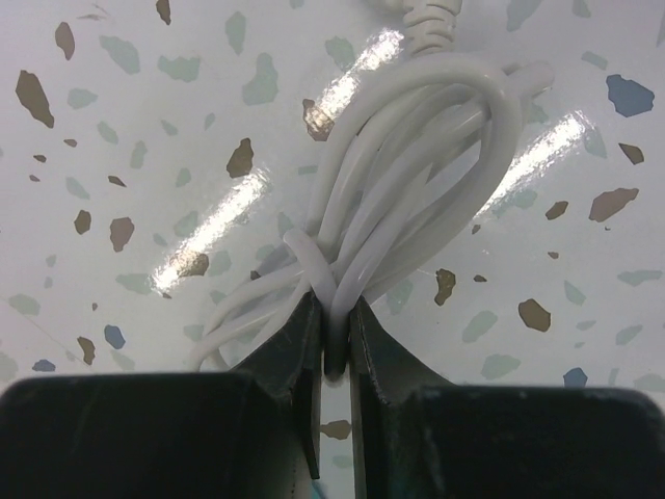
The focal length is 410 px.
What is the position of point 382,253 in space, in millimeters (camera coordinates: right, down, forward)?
(15, -1, 146)

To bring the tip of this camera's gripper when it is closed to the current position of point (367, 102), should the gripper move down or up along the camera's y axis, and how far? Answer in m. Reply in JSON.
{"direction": "up", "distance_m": 0.071}

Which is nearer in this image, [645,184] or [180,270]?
[645,184]

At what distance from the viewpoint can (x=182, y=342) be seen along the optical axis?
0.229 meters

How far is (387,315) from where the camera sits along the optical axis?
0.209 metres

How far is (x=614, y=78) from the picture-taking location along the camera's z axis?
0.160m

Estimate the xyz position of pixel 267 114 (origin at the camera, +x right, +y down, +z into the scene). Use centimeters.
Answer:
(-3.2, -6.2, 17.9)

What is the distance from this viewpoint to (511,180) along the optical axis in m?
0.179

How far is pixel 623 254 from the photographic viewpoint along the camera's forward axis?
18.5 centimetres

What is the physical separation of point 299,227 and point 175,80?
85mm

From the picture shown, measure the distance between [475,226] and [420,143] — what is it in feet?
0.209

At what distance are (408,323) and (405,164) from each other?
9.5 centimetres

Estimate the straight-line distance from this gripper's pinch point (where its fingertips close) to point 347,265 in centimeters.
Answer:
1.6

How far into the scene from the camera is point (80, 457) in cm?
3.0

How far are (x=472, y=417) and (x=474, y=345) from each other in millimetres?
191

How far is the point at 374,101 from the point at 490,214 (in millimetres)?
80

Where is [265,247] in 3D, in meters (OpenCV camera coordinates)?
(-0.037, -0.004, 0.203)

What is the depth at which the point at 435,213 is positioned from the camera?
0.497 ft

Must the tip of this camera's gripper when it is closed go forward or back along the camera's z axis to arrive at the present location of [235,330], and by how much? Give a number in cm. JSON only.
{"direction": "forward", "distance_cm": 5.0}

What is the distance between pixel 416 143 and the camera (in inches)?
5.54

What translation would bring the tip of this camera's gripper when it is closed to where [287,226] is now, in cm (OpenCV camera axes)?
(-2.4, -3.2, 4.8)

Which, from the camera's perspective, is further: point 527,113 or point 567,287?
point 567,287

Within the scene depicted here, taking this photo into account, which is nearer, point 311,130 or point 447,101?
point 447,101

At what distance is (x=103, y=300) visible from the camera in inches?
8.84

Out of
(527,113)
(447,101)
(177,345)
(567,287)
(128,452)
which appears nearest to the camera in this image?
(128,452)

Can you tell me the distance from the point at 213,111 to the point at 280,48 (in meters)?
0.040

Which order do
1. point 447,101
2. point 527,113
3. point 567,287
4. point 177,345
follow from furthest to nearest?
1. point 177,345
2. point 567,287
3. point 527,113
4. point 447,101
